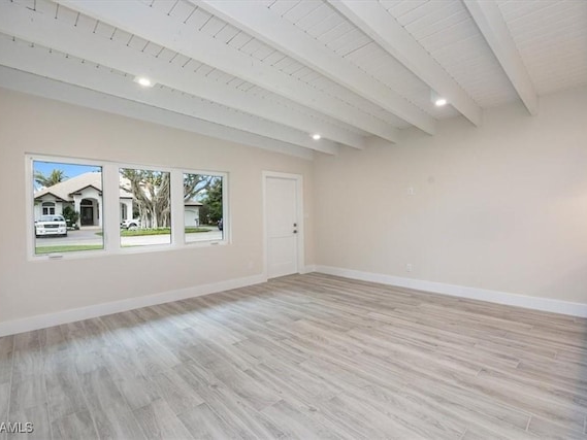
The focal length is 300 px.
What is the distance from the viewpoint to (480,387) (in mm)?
2177

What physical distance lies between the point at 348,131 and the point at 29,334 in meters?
5.11

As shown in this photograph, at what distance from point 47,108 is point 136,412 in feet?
11.3

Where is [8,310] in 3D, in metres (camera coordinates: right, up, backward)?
(-3.05, -0.97, -3.20)

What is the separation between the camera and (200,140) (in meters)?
4.76

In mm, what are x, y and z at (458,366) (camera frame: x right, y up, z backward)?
(1363, -1211, -2485)

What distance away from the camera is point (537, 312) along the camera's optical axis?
376cm

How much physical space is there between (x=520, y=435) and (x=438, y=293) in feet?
10.3

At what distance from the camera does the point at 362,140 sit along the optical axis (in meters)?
5.62

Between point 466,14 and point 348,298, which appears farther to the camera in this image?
point 348,298

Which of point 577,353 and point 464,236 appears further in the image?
point 464,236

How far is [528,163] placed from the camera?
154 inches

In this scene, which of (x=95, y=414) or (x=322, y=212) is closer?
(x=95, y=414)

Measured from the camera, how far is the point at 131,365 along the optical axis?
2551 mm

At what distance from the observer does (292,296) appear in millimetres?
4679

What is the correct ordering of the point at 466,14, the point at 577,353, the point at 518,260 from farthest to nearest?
the point at 518,260, the point at 577,353, the point at 466,14

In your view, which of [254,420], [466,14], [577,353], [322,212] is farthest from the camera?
[322,212]

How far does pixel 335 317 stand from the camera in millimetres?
3680

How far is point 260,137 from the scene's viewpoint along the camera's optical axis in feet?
17.7

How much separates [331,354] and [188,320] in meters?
1.83

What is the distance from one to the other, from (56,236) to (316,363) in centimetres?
336

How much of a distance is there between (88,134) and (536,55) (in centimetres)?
493

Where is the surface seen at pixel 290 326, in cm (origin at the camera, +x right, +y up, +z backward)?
(-4, -122, -343)
